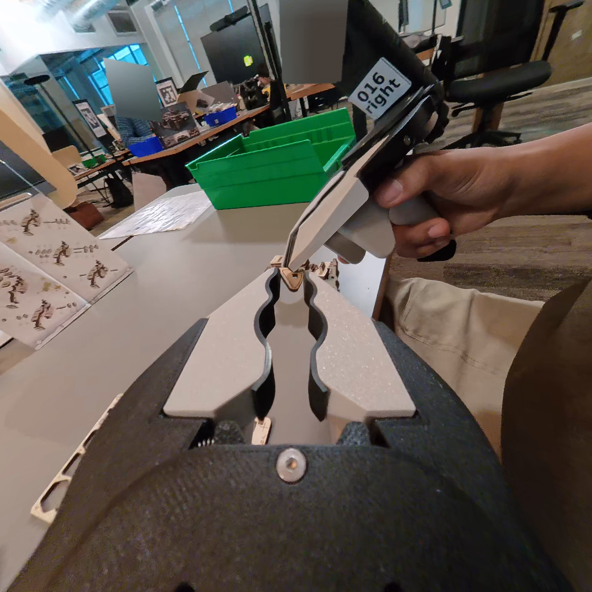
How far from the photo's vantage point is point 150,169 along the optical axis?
8.116 ft

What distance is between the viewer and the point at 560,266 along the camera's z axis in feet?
3.531

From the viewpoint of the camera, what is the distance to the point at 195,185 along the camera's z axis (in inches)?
31.52

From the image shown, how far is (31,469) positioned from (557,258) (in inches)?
66.65

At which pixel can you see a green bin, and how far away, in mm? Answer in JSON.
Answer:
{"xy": [272, 172], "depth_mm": 443}

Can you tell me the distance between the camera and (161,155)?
2085mm

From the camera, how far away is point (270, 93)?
113.13 inches

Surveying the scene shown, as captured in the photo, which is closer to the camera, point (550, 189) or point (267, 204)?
point (550, 189)

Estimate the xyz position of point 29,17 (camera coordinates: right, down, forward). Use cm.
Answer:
(-476.9, -497.8, 444.4)

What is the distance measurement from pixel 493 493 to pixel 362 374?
0.035 metres

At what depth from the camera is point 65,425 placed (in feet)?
0.767

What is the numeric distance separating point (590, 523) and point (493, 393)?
0.379 feet

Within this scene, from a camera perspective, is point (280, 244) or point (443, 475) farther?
point (280, 244)

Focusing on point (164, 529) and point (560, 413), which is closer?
point (164, 529)

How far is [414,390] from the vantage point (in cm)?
6.9

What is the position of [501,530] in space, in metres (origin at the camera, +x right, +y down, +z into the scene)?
(0.037, 0.043, 0.045)

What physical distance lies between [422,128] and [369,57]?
0.239 ft

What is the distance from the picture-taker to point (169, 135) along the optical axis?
7.052ft
